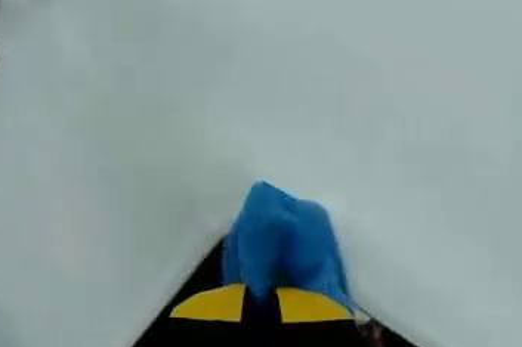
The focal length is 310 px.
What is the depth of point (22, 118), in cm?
22.1
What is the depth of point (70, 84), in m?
0.21
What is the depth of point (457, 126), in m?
0.14
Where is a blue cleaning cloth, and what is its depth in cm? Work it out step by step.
Position in the image: (281, 239)
Edges: (228, 236), (338, 250)
Size in the image = √((338 - 228)² + (250 - 236)²) = 111 px
Actual size ≈ 4.6 cm
Depth = focal length · actual size / size in the image = 310 · 4.6 / 111 = 12.8 cm
